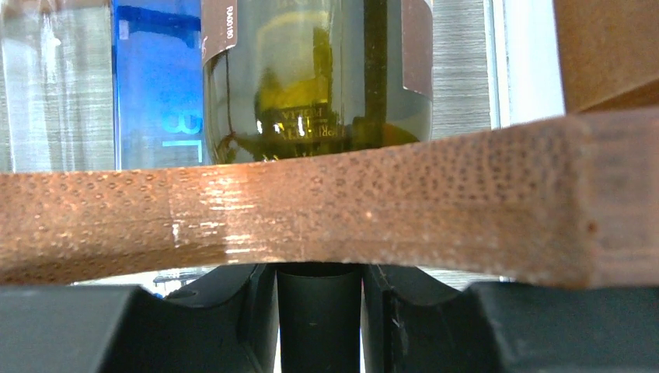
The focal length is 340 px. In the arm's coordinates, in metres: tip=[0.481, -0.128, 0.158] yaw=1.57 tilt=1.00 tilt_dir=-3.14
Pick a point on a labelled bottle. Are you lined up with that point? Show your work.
Labelled bottle: pixel (319, 64)
Going straight down, the gripper lands at: (318, 231)
Error right in the picture ≈ 0.002 m
Error up in the picture ≈ 0.039 m
Picture right, in the arm's axes = (cos(yaw), sin(yaw)) = (cos(1.57), sin(1.57)) = (0.001, 1.000)
Picture up, in the arm's axes = (-sin(yaw), cos(yaw)) = (-1.000, 0.001)
Move = error right * picture right + error up * picture up = 0.002 * (0.001, 1.000) + 0.039 * (-1.000, 0.001) = (-0.039, 0.002) m
New position = tip + move = (0.481, -0.128) + (-0.039, 0.002) = (0.442, -0.126) m
Distance to move = sqrt((-0.039)^2 + 0.002^2) = 0.039 m
Lined up (within 0.02 m)? 0.039 >= 0.02, so no
